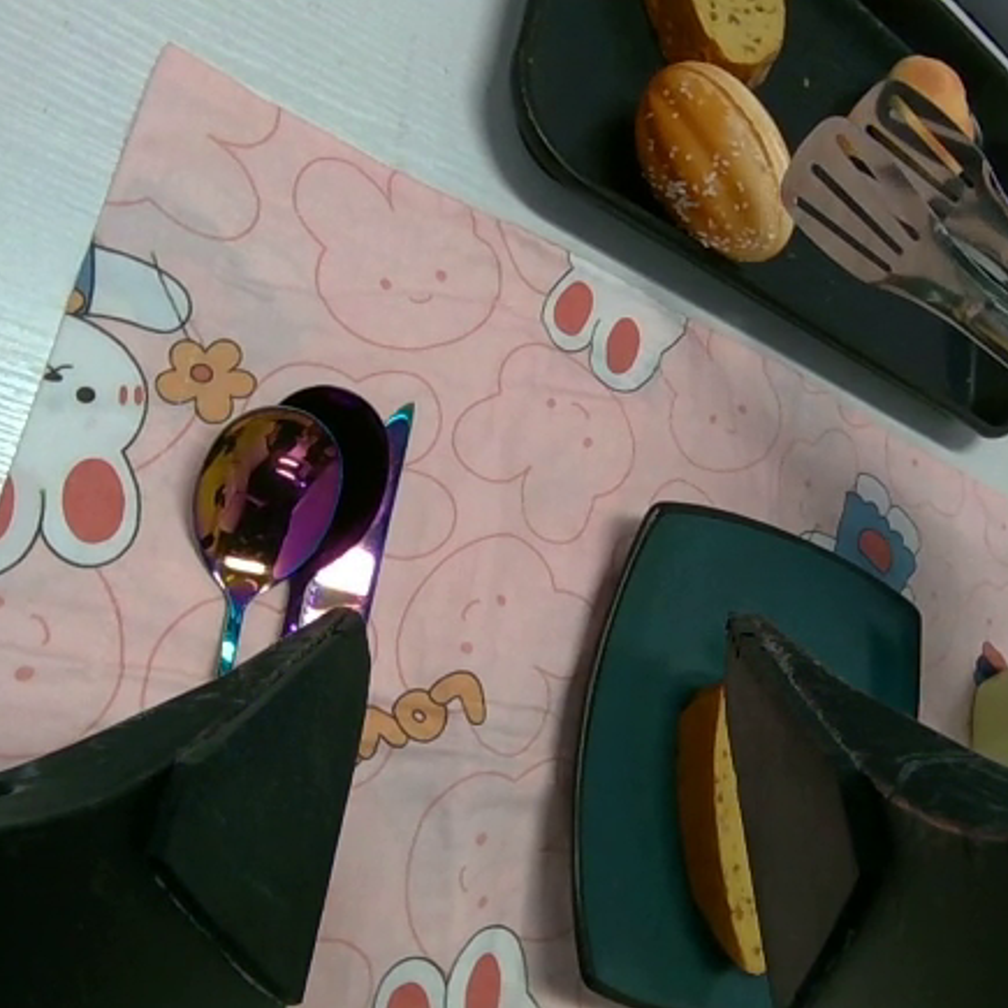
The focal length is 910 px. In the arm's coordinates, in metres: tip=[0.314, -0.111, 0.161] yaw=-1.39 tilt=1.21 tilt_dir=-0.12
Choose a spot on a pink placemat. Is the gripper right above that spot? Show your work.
Pink placemat: at (265, 265)
Spot straight below the gripper: (248, 675)
Offset right in the image: about -0.008 m
Offset up in the image: about 0.125 m
Image right, in the arm's axes = (cos(yaw), sin(yaw)) = (cos(-1.39), sin(-1.39)) = (0.180, -0.984)
Image up, in the arm's axes = (-sin(yaw), cos(yaw)) = (0.984, 0.180)
Move = offset right * image right + offset up * image up = -0.008 * (0.180, -0.984) + 0.125 * (0.984, 0.180) = (0.122, 0.030) m
Goal = tip + move = (0.314, -0.111) + (0.122, 0.030) = (0.436, -0.081) m
Distance to move = sqrt(0.122^2 + 0.030^2) = 0.126 m
Lined up (within 0.02 m)? 0.126 >= 0.02, so no
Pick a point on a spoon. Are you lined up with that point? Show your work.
Spoon: at (272, 469)
Spot straight below the gripper: (248, 675)
Offset right in the image: about -0.009 m (measured parallel to the ground, though from here the point appears right of the landing spot)
Offset up in the image: about 0.053 m
Image right, in the arm's axes = (cos(yaw), sin(yaw)) = (cos(-1.39), sin(-1.39)) = (0.180, -0.984)
Image up, in the arm's axes = (-sin(yaw), cos(yaw)) = (0.984, 0.180)
Move = offset right * image right + offset up * image up = -0.009 * (0.180, -0.984) + 0.053 * (0.984, 0.180) = (0.051, 0.018) m
Goal = tip + move = (0.314, -0.111) + (0.051, 0.018) = (0.365, -0.093) m
Distance to move = sqrt(0.051^2 + 0.018^2) = 0.054 m
Lined up (within 0.02 m)? 0.054 >= 0.02, so no
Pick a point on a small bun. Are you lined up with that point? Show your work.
Small bun: at (714, 156)
Spot straight below the gripper: (248, 675)
Offset right in the image: about 0.139 m
Offset up in the image: about 0.197 m
Image right, in the arm's axes = (cos(yaw), sin(yaw)) = (cos(-1.39), sin(-1.39)) = (0.180, -0.984)
Image up, in the arm's axes = (-sin(yaw), cos(yaw)) = (0.984, 0.180)
Move = offset right * image right + offset up * image up = 0.139 * (0.180, -0.984) + 0.197 * (0.984, 0.180) = (0.219, -0.101) m
Goal = tip + move = (0.314, -0.111) + (0.219, -0.101) = (0.533, -0.212) m
Distance to move = sqrt(0.219^2 + (-0.101)^2) = 0.241 m
Lined up (within 0.02 m)? 0.241 >= 0.02, so no
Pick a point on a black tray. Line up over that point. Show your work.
Black tray: at (585, 63)
Spot straight below the gripper: (248, 675)
Offset right in the image: about 0.110 m
Offset up in the image: about 0.251 m
Image right, in the arm's axes = (cos(yaw), sin(yaw)) = (cos(-1.39), sin(-1.39)) = (0.180, -0.984)
Image up, in the arm's axes = (-sin(yaw), cos(yaw)) = (0.984, 0.180)
Move = offset right * image right + offset up * image up = 0.110 * (0.180, -0.984) + 0.251 * (0.984, 0.180) = (0.267, -0.063) m
Goal = tip + move = (0.314, -0.111) + (0.267, -0.063) = (0.581, -0.174) m
Distance to move = sqrt(0.267^2 + (-0.063)^2) = 0.274 m
Lined up already (within 0.02 m)? 0.274 >= 0.02, so no
